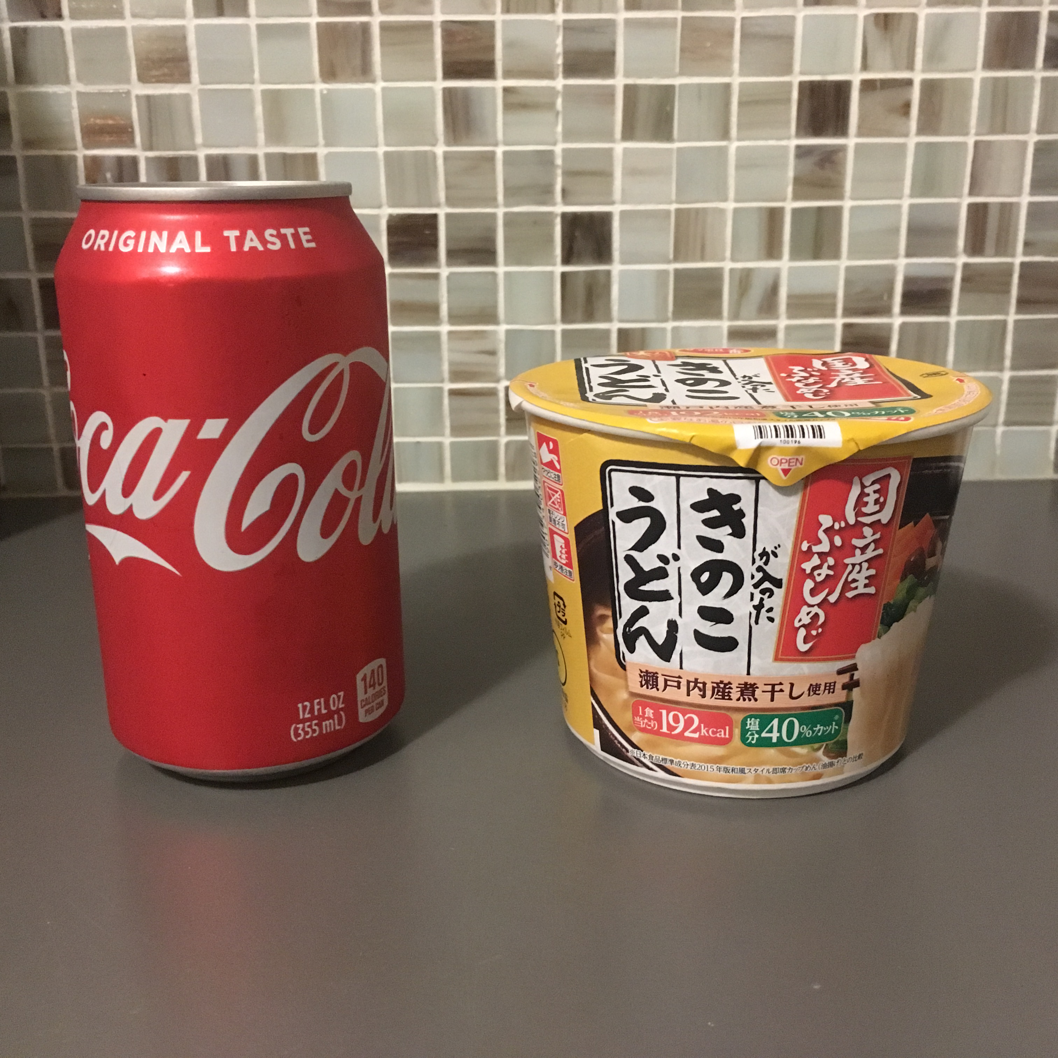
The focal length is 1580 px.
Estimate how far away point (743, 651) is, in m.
0.323
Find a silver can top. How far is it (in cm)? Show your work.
Location: (213, 190)
Opposite edges: (77, 192), (350, 188)
Size in the image = √((350 - 77)² + (192 - 188)²) = 273 px
Real size ≈ 5.4 cm
Depth = focal length · real size / size in the image = 1580 · 5.4 / 273 = 31.3 cm
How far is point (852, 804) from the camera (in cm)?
33.5
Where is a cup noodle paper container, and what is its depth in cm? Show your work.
Location: (744, 552)
Opposite edges: (710, 789), (774, 349)
Size in the image = √((774 - 710)² + (789 - 349)²) = 445 px
Real size ≈ 9.2 cm
Depth = focal length · real size / size in the image = 1580 · 9.2 / 445 = 32.7 cm
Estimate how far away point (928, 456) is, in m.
0.315
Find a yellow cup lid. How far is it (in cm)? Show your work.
Location: (755, 400)
Opposite edges: (510, 392), (984, 408)
Size in the image = √((984 - 510)² + (408 - 392)²) = 474 px
Real size ≈ 10.0 cm
Depth = focal length · real size / size in the image = 1580 · 10.0 / 474 = 33.3 cm
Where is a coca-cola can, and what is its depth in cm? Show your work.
Location: (233, 470)
Opposite edges: (207, 186), (262, 775)
Size in the image = √((262 - 207)² + (775 - 186)²) = 592 px
Real size ≈ 12.2 cm
Depth = focal length · real size / size in the image = 1580 · 12.2 / 592 = 32.6 cm
